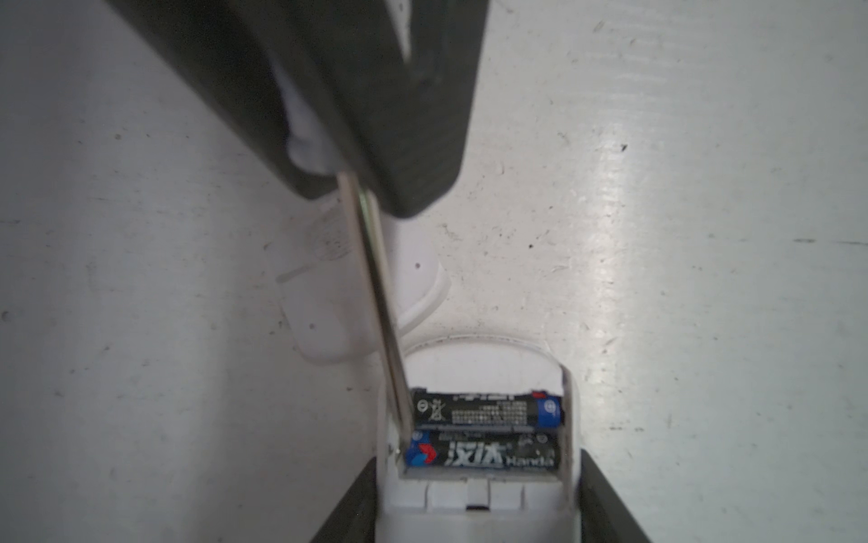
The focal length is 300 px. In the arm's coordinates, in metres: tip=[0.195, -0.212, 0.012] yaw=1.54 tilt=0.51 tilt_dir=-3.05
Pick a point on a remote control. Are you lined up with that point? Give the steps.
Remote control: at (474, 510)
Going straight down, the gripper lands at: (460, 469)
Gap right in the picture ≈ 0.005 m
Gap up in the picture ≈ -0.001 m
Picture right, in the arm's axes = (cos(yaw), sin(yaw)) = (cos(1.54), sin(1.54)) = (0.031, 1.000)
Picture up, in the arm's axes = (-sin(yaw), cos(yaw)) = (-1.000, 0.031)
Move = gap right · picture right + gap up · picture up = 0.005 · (0.031, 1.000) + (-0.001) · (-1.000, 0.031) = (0.001, 0.005) m
Target = tip + move = (0.195, -0.212) + (0.001, 0.005) = (0.196, -0.207) m
Distance to move = √(0.001² + 0.005²) = 0.005 m
Lined up (within 0.02 m)? 0.005 < 0.02, so yes
